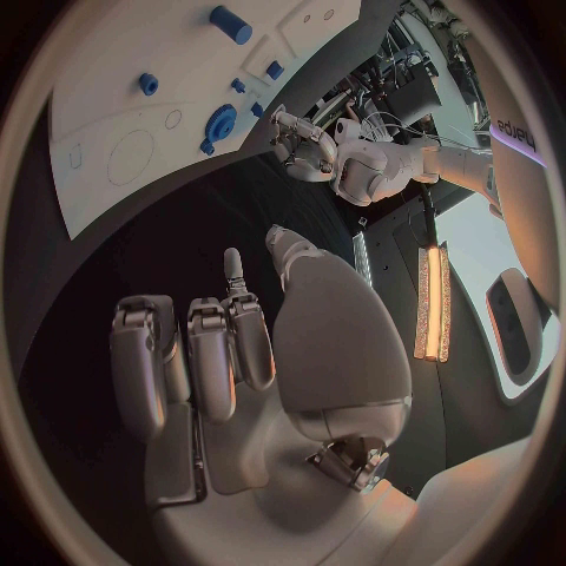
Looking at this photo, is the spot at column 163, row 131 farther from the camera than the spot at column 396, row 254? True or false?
False.

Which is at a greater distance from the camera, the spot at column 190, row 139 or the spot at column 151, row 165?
spot at column 190, row 139

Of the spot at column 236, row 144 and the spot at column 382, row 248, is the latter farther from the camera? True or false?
True.

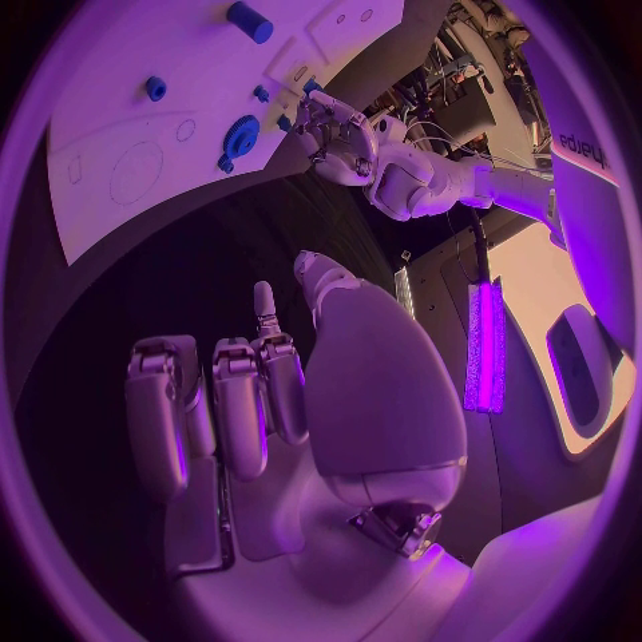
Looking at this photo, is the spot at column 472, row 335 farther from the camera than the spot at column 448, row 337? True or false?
False.

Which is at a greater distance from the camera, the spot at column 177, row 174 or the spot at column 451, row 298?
spot at column 451, row 298

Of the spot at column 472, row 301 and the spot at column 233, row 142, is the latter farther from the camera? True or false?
False.

